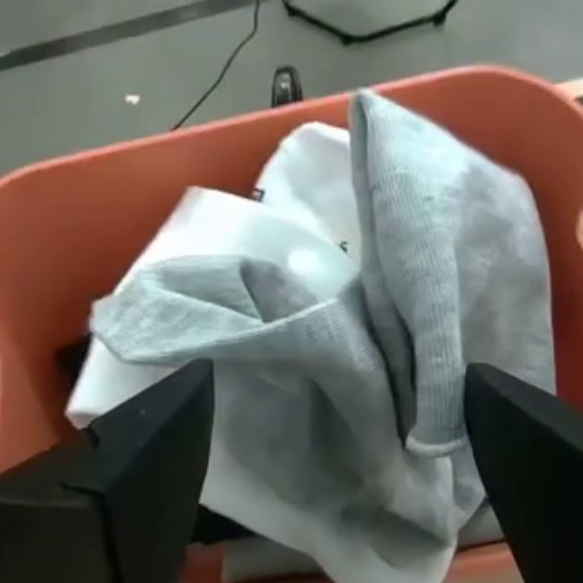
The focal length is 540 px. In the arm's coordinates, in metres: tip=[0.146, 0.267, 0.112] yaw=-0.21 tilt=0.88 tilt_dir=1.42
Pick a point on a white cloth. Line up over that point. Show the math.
White cloth: pixel (206, 249)
Going straight down, the gripper lands at: (342, 434)
Gap right in the picture ≈ -0.036 m
Gap up in the picture ≈ 0.053 m
Picture right, in the arm's axes = (cos(yaw), sin(yaw)) = (cos(-0.21), sin(-0.21)) = (0.978, -0.208)
Picture up, in the arm's axes = (-sin(yaw), cos(yaw)) = (0.208, 0.978)
Move = gap right × picture right + gap up × picture up = -0.036 × (0.978, -0.208) + 0.053 × (0.208, 0.978) = (-0.024, 0.059) m
Target = tip + move = (0.146, 0.267) + (-0.024, 0.059) = (0.122, 0.326) m
Distance to move = √((-0.024)² + 0.059²) = 0.064 m
Lined up to begin with (within 0.02 m)? 0.064 ≥ 0.02, so no
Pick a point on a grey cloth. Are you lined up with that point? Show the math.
Grey cloth: pixel (423, 284)
Going straight down, the gripper lands at: (342, 434)
Gap right in the picture ≈ 0.018 m
Gap up in the picture ≈ 0.020 m
Picture right, in the arm's axes = (cos(yaw), sin(yaw)) = (cos(-0.21), sin(-0.21)) = (0.978, -0.208)
Picture up, in the arm's axes = (-sin(yaw), cos(yaw)) = (0.208, 0.978)
Move = gap right × picture right + gap up × picture up = 0.018 × (0.978, -0.208) + 0.020 × (0.208, 0.978) = (0.022, 0.016) m
Target = tip + move = (0.146, 0.267) + (0.022, 0.016) = (0.168, 0.283) m
Distance to move = √(0.022² + 0.016²) = 0.027 m
Lined up (within 0.02 m)? 0.027 ≥ 0.02, so no
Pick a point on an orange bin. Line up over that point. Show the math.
Orange bin: pixel (7, 249)
Going straight down, the gripper lands at: (342, 434)
Gap right in the picture ≈ -0.106 m
Gap up in the picture ≈ 0.063 m
Picture right, in the arm's axes = (cos(yaw), sin(yaw)) = (cos(-0.21), sin(-0.21)) = (0.978, -0.208)
Picture up, in the arm's axes = (-sin(yaw), cos(yaw)) = (0.208, 0.978)
Move = gap right × picture right + gap up × picture up = -0.106 × (0.978, -0.208) + 0.063 × (0.208, 0.978) = (-0.091, 0.084) m
Target = tip + move = (0.146, 0.267) + (-0.091, 0.084) = (0.055, 0.351) m
Distance to move = √((-0.091)² + 0.084²) = 0.124 m
Lined up to begin with (within 0.02 m)? 0.124 ≥ 0.02, so no
